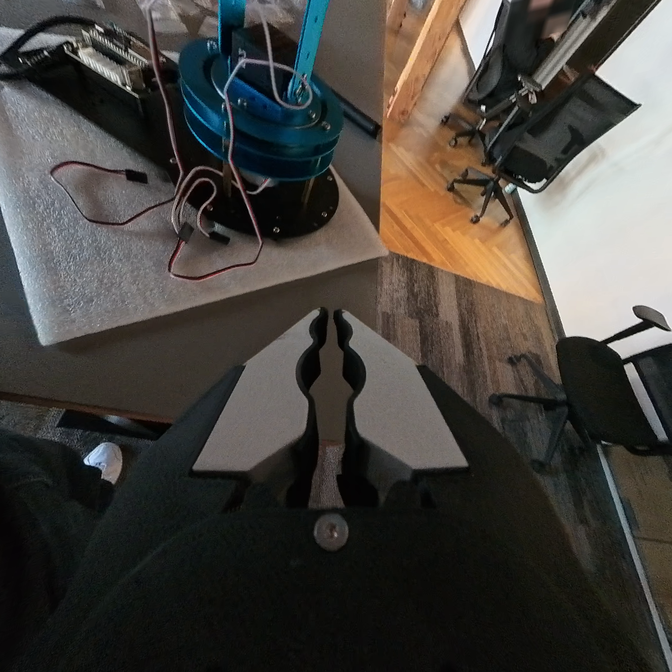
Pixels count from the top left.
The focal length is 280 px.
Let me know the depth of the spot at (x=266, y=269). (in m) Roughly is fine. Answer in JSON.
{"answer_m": 0.23}
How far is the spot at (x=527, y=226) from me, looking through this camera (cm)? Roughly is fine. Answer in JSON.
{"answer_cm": 262}
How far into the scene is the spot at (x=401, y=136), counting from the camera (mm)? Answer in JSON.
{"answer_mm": 2594}
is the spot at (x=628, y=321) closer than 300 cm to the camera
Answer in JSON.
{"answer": true}
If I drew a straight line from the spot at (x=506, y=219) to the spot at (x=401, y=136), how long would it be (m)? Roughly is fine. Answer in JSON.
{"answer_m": 1.24}
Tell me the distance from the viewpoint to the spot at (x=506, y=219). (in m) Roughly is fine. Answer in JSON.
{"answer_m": 2.64}
